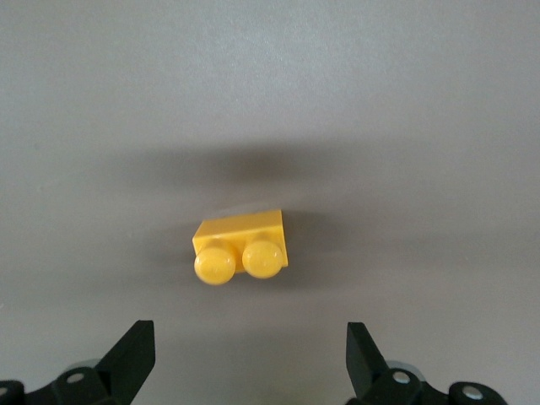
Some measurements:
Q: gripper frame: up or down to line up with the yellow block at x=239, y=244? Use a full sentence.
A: In the tool frame, pointing straight at the yellow block at x=239, y=244 requires the gripper to move up.
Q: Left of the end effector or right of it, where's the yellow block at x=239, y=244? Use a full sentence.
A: The yellow block at x=239, y=244 is positioned to the gripper's left.
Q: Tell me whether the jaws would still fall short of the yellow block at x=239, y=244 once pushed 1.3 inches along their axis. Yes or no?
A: yes
